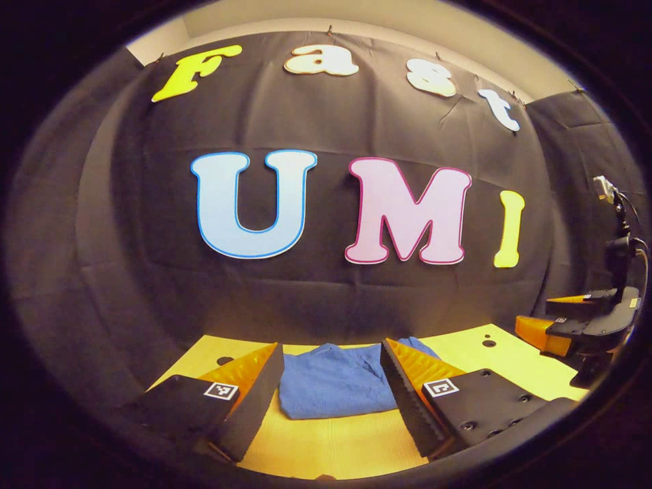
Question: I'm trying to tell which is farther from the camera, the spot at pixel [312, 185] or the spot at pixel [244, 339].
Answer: the spot at pixel [244, 339]

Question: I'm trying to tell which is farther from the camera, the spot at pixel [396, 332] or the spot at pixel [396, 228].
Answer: the spot at pixel [396, 332]

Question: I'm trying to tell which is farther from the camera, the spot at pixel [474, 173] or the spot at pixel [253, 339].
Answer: the spot at pixel [253, 339]

